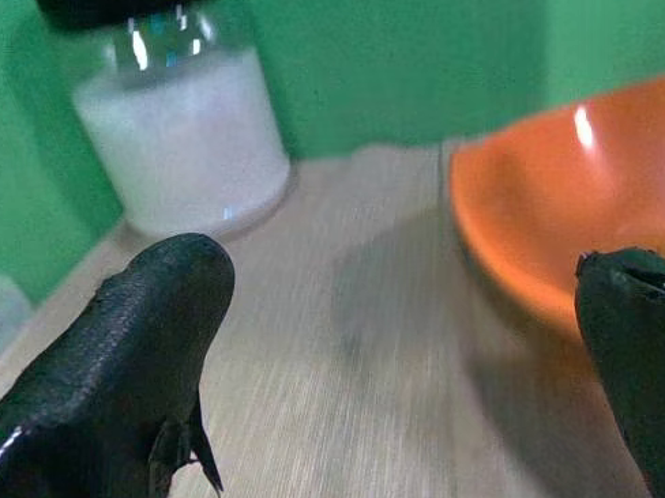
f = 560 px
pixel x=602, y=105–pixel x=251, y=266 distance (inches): 7.9
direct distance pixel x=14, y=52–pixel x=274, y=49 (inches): 5.8
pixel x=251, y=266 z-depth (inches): 12.2
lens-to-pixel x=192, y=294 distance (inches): 3.3
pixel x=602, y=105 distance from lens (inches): 10.4
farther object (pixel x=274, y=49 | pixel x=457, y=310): pixel x=274, y=49
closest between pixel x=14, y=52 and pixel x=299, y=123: pixel x=14, y=52
